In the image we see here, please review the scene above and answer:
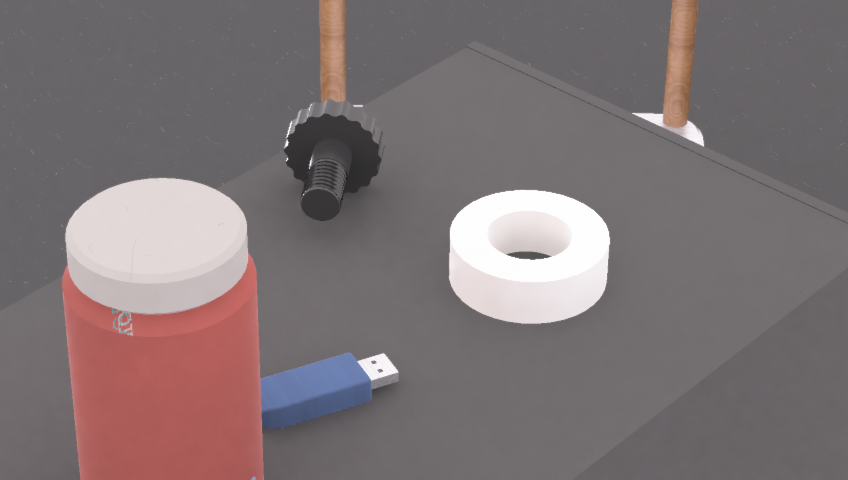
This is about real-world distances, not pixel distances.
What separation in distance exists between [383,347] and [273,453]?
70mm

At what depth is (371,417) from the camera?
0.82m

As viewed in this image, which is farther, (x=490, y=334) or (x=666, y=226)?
(x=666, y=226)

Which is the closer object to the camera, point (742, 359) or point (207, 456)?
point (207, 456)

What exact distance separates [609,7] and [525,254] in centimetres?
288.0

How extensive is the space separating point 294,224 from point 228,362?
19.8 cm

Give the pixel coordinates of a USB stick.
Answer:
(322,388)

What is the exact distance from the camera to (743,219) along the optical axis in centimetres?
91.9

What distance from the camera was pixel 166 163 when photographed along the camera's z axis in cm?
335.8

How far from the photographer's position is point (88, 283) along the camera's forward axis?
0.70m

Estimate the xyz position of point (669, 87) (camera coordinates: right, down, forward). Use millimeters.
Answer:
(269, -167, 2572)

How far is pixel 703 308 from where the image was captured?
872mm

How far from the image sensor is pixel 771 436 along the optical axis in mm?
903

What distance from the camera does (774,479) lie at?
3.025ft

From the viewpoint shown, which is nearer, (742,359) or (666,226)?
(742,359)

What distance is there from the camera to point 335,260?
89.4 cm

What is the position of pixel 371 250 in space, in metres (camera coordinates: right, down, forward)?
(-0.020, 0.004, 0.899)

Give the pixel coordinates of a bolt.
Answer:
(332, 154)
